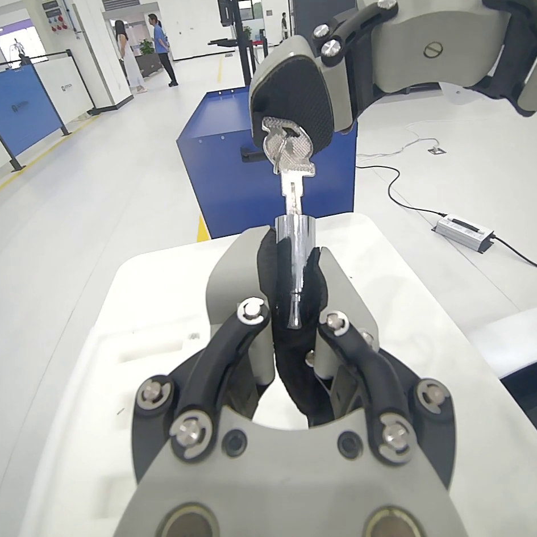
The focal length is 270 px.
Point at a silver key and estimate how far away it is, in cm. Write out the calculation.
Location: (288, 146)
Edge pixels: (274, 168), (311, 155)
Apparent span = sqrt((311 - 274)**2 + (168 - 155)**2) = 39 px
True span ~ 2.0 cm
Depth = focal length * true span / apparent span = 270 * 2.0 / 39 = 13.8 cm
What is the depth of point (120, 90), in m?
5.17
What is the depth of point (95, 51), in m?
4.45
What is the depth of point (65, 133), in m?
4.12
